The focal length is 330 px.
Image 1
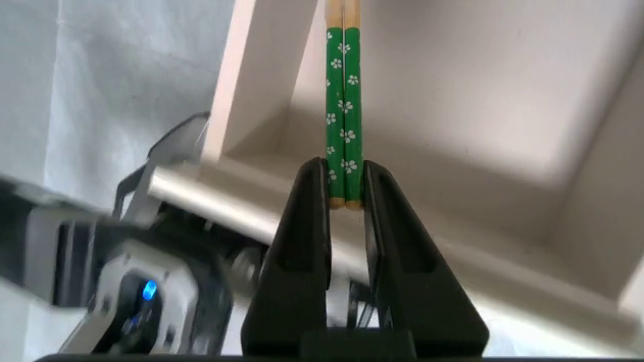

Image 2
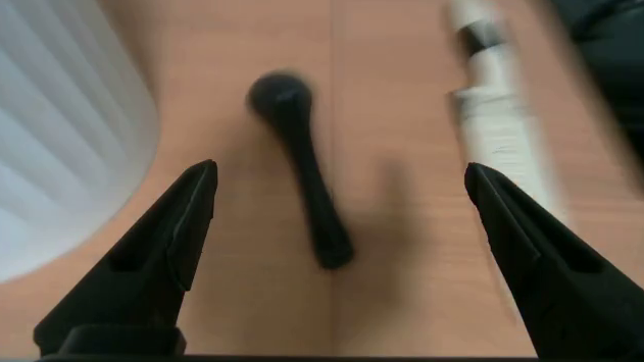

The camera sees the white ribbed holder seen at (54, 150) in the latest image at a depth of 5.7 in.
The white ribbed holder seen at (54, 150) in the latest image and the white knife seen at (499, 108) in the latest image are 10.5 in apart.
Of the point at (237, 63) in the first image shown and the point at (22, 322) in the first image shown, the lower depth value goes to the point at (237, 63) in the first image shown.
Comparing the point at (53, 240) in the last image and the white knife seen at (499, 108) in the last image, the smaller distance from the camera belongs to the point at (53, 240) in the last image.
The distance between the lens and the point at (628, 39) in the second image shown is 11.9 in.
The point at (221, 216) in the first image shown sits 10.5 in from the camera.
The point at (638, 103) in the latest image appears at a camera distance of 10.5 in.
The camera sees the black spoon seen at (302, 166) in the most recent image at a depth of 7.9 in.
